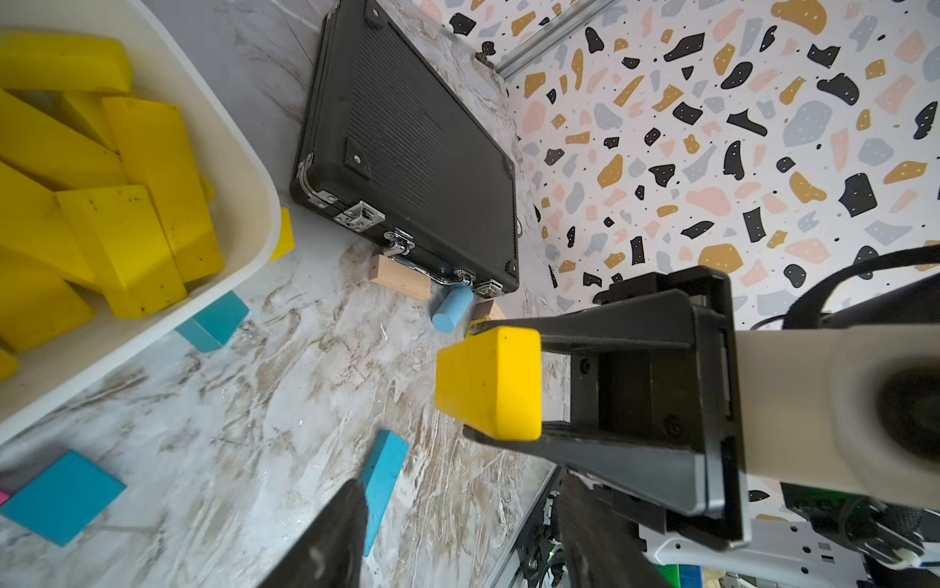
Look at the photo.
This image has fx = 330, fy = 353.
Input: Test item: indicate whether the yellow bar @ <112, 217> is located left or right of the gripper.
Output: Left
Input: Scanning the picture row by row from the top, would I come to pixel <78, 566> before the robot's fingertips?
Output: No
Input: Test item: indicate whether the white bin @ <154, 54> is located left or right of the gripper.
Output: Left
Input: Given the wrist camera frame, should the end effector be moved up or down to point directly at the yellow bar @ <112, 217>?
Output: Up
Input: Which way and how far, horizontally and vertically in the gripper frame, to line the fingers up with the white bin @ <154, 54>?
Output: Left by 16cm / up by 12cm
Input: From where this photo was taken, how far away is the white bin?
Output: 17cm
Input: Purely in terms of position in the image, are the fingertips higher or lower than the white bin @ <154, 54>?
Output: Lower
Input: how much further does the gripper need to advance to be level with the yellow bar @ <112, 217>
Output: 10cm
